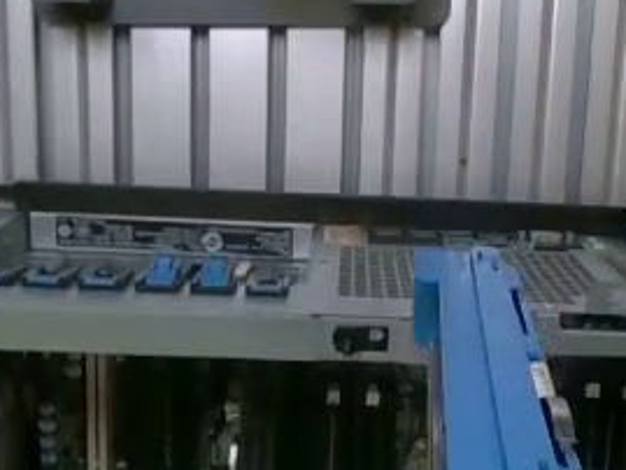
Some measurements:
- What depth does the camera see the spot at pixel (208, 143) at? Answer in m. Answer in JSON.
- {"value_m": 0.483}
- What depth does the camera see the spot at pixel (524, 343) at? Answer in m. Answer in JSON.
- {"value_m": 0.186}
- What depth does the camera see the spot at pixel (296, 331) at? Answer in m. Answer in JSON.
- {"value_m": 0.326}
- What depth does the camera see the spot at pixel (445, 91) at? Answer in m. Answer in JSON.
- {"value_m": 0.475}
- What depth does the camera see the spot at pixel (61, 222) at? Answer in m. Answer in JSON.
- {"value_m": 0.477}
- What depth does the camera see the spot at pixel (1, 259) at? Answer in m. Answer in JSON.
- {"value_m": 0.432}
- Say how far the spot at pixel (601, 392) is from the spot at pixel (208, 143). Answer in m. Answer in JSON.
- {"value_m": 0.246}
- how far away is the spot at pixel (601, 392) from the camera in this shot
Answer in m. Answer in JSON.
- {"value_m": 0.482}
